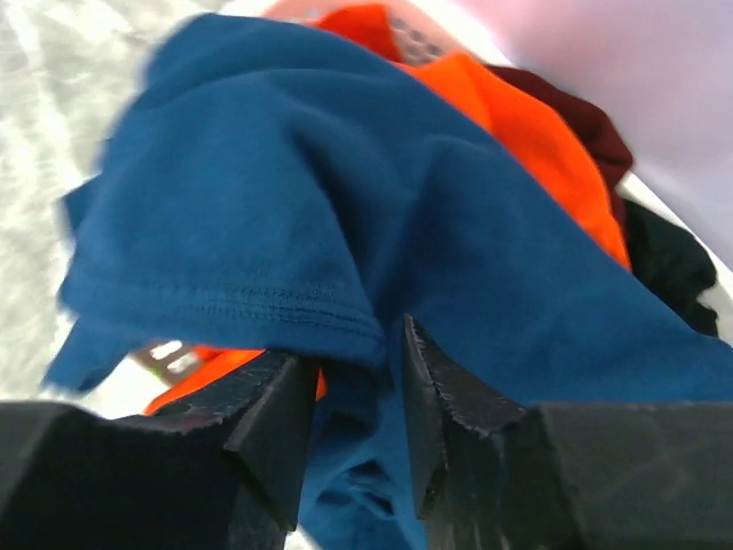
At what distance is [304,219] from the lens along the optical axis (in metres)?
0.12

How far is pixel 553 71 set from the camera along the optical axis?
21.1cm

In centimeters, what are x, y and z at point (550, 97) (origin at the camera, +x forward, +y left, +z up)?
(21.1, -8.2, 8.3)

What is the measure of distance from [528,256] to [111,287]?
0.450 ft

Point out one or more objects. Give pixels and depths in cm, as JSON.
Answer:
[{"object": "blue t-shirt", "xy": [288, 195], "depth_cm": 12.0}, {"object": "orange t-shirt", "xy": [527, 127], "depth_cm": 20.1}]

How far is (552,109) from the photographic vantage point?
0.21 meters

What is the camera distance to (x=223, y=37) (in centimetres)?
15.3

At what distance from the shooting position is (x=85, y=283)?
116 millimetres

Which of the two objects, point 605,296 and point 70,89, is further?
point 70,89

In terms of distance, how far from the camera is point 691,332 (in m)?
0.19

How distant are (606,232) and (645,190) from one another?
0.05 meters

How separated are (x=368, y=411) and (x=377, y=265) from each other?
46 millimetres

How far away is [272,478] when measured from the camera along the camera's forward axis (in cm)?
8.6

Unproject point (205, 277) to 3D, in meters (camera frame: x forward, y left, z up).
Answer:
(0.112, 0.043, -0.001)

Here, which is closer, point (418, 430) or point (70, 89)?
point (418, 430)

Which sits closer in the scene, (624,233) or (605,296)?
(605,296)

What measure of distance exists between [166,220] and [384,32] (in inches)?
6.91

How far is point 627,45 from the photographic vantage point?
0.564ft
